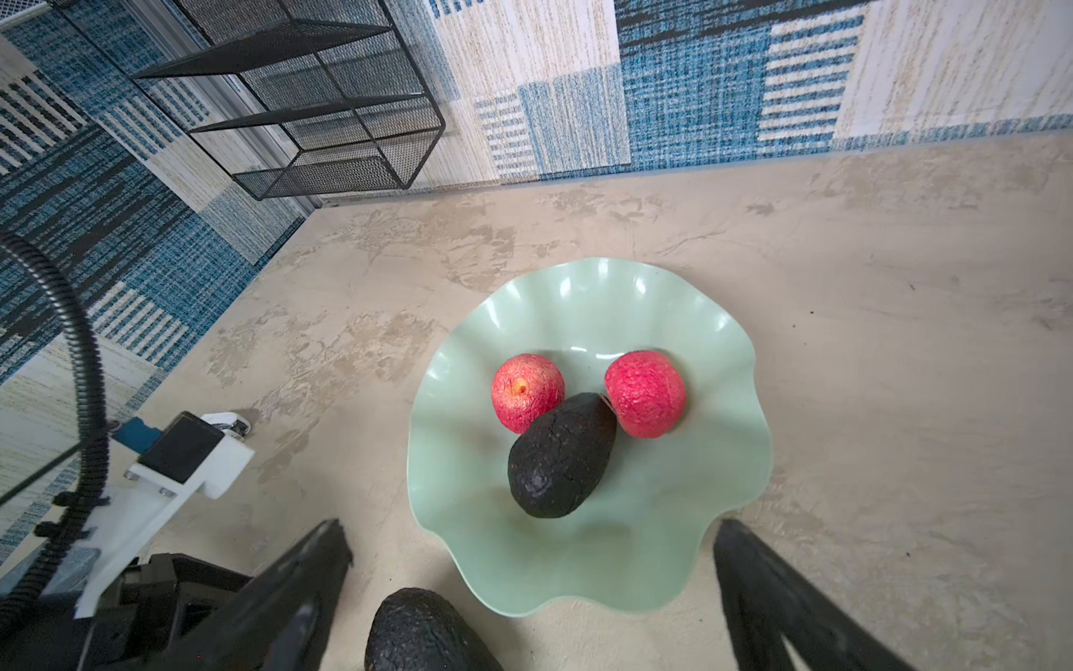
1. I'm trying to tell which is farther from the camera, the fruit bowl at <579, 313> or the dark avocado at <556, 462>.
the fruit bowl
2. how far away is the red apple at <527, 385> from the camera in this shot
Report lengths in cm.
27.1 centimeters
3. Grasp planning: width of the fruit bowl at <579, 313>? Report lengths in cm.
21.6 centimeters
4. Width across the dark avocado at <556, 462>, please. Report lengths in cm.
5.2 centimeters
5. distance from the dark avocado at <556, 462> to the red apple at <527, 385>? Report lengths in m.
0.063 meters
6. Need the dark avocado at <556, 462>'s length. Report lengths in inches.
3.3 inches
